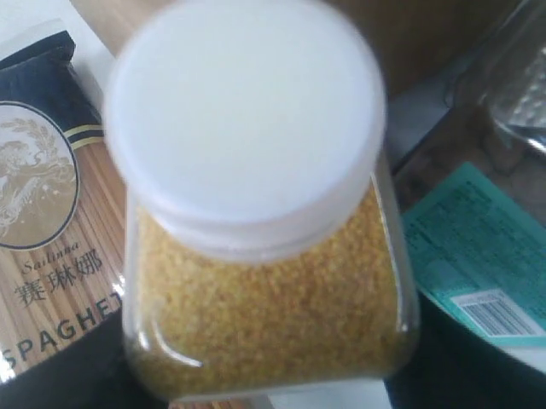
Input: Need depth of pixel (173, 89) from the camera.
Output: 0.065 metres.
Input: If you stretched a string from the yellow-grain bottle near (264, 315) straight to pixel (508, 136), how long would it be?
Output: 0.077 metres.
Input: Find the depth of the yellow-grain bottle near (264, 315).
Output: 0.071 metres.
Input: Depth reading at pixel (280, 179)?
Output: 0.062 metres.
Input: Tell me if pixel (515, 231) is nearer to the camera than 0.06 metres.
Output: No.
